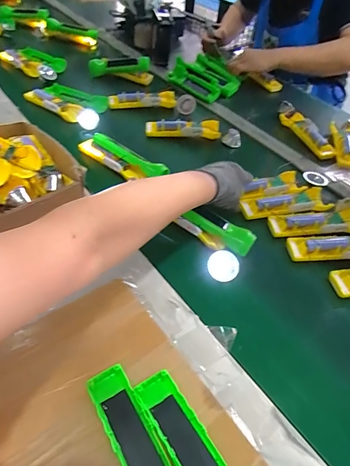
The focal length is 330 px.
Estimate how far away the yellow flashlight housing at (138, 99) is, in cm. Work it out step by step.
Opposite edges: (108, 100), (176, 99)
True size ~ 16.5 cm
Size in the image = sqrt((176 - 108)**2 + (100 - 99)**2) = 68 px
Depth = focal length * true size / size in the image = 330 * 16.5 / 68 = 80.1 cm
